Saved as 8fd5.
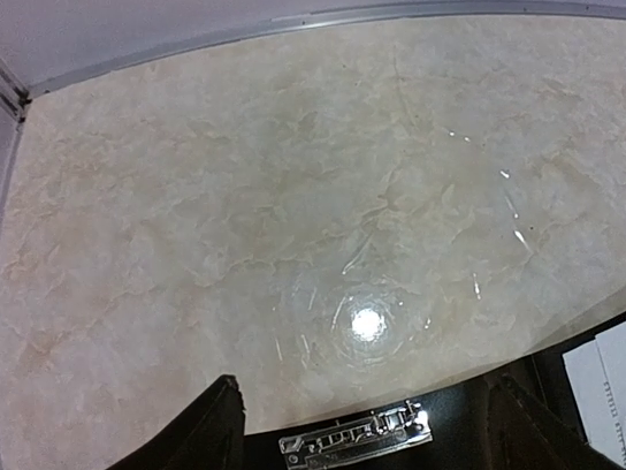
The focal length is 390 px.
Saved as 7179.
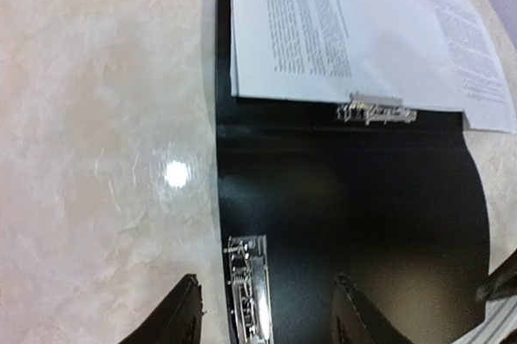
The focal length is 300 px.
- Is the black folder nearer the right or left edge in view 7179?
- right
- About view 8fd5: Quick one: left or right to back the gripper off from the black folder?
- left
